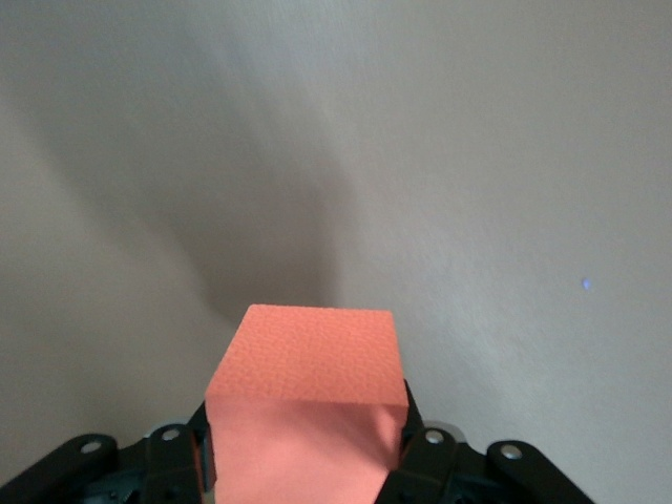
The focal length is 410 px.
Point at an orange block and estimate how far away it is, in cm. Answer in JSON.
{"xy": [307, 401], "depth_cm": 11.8}
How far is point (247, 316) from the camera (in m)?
0.161
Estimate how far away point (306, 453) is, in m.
0.124
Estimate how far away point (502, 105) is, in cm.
21.1
